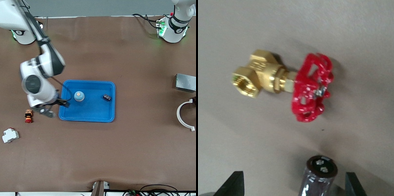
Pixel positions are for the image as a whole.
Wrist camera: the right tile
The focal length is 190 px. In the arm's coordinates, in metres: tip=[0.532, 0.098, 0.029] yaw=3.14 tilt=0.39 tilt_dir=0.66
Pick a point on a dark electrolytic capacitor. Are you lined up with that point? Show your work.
Dark electrolytic capacitor: at (317, 188)
Going straight down, the gripper lands at: (306, 161)
Gap right in the image ≈ 0.018 m
Gap up in the image ≈ -0.007 m
Image right, in the arm's axes = (cos(yaw), sin(yaw)) = (cos(3.14), sin(3.14)) = (-1.000, 0.002)
Image up, in the arm's axes = (-sin(yaw), cos(yaw)) = (-0.002, -1.000)
Move = gap right × image right + gap up × image up = 0.018 × (-1.000, 0.002) + (-0.007) × (-0.002, -1.000) = (-0.018, 0.007) m
Target = tip + move = (0.532, 0.098) + (-0.018, 0.007) = (0.514, 0.105) m
Length of the move = √((-0.018)² + 0.007²) = 0.019 m
Lined up (within 0.02 m)? 0.019 < 0.02, so yes
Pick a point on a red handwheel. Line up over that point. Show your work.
Red handwheel: at (309, 88)
Going straight down, the gripper lands at: (306, 161)
Gap right in the image ≈ 0.020 m
Gap up in the image ≈ 0.087 m
Image right, in the arm's axes = (cos(yaw), sin(yaw)) = (cos(3.14), sin(3.14)) = (-1.000, 0.002)
Image up, in the arm's axes = (-sin(yaw), cos(yaw)) = (-0.002, -1.000)
Move = gap right × image right + gap up × image up = 0.020 × (-1.000, 0.002) + 0.087 × (-0.002, -1.000) = (-0.020, -0.087) m
Target = tip + move = (0.532, 0.098) + (-0.020, -0.087) = (0.512, 0.011) m
Length of the move = √((-0.020)² + (-0.087)²) = 0.089 m
Lined up already (within 0.02 m)? 0.089 ≥ 0.02, so no
